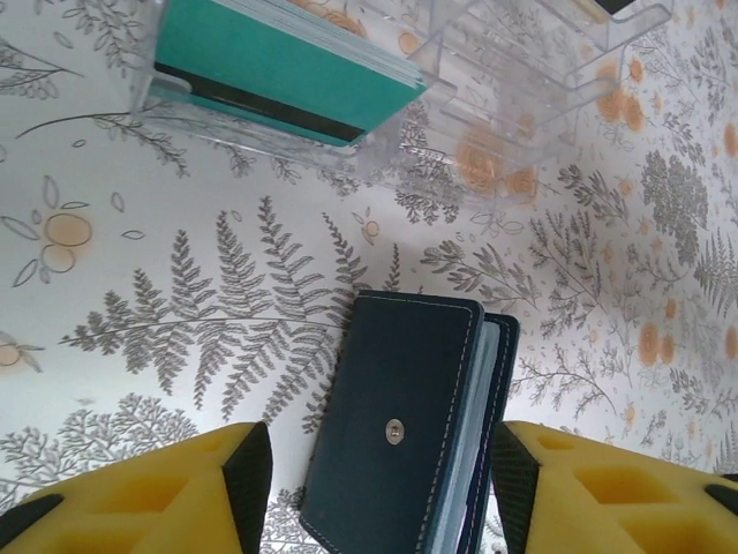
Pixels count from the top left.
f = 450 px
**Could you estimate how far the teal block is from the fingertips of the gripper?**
approximately 124 mm

